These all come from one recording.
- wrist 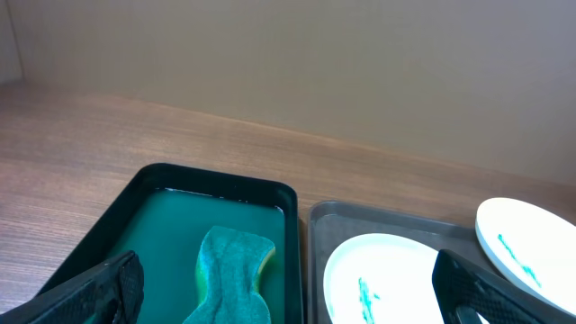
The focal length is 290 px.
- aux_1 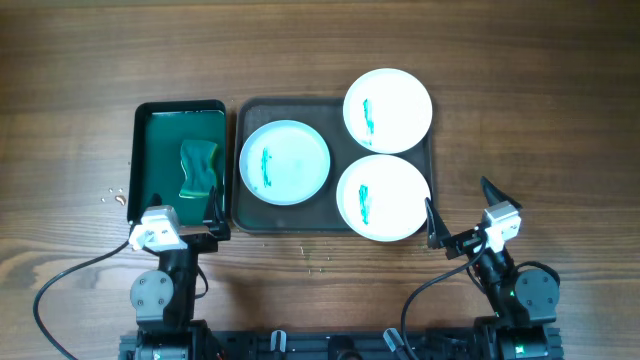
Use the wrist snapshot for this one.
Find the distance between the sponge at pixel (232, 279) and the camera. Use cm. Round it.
24 centimetres.
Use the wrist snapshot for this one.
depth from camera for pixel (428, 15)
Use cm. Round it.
50 centimetres.
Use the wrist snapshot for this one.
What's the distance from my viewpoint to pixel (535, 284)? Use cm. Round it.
34 centimetres.
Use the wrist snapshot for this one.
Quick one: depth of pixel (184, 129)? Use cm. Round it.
52 centimetres.
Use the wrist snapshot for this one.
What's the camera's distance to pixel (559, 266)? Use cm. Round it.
38 centimetres.
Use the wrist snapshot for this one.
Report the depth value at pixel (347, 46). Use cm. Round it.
52 centimetres.
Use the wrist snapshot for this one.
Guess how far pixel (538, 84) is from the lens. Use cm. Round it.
55 centimetres.
